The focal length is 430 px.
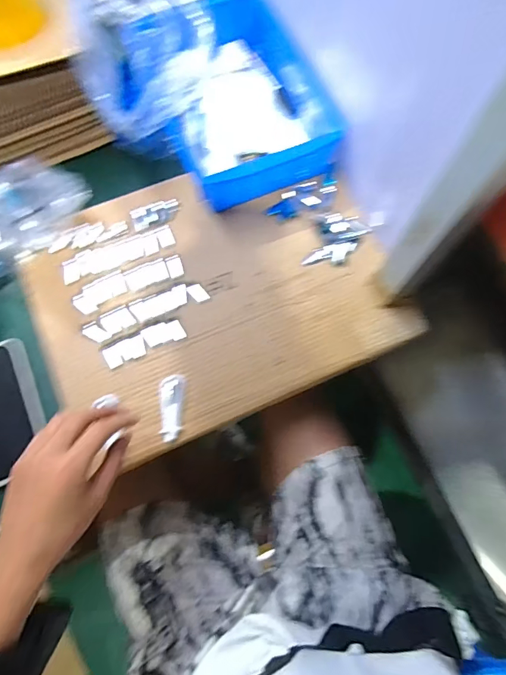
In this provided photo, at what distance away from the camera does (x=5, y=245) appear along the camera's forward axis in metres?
0.569

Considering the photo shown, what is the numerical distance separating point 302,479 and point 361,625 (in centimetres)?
18.7

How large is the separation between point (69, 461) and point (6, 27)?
0.522 m

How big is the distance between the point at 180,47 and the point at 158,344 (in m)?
0.417

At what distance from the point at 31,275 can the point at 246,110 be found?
0.403 metres

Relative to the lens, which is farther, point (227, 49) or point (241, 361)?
point (227, 49)

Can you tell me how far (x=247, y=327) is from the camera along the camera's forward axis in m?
0.561

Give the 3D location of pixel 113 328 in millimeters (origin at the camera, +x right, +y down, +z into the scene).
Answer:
(-179, -11, 552)

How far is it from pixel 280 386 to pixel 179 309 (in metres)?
0.167

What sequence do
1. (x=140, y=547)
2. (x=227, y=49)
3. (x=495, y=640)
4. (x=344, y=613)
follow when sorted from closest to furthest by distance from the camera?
(x=344, y=613), (x=140, y=547), (x=227, y=49), (x=495, y=640)

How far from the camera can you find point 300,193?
617 millimetres

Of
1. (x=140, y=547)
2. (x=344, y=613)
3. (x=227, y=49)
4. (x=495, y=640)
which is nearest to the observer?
(x=344, y=613)

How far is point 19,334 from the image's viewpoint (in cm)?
55.1

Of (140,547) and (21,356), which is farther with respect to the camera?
(140,547)

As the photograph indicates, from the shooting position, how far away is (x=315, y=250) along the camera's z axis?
23.09 inches

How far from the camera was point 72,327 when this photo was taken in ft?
1.816

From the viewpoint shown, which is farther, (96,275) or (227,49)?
(227,49)

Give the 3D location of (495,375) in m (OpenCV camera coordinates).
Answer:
(0.550, 0.087, 0.949)

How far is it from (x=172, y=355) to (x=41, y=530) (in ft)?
0.816

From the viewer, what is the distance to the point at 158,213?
59.9cm

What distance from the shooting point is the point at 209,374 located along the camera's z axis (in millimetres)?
546

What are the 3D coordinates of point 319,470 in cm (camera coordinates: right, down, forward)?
(9.6, 19.1, 61.0)

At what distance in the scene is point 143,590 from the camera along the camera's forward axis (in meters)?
0.574
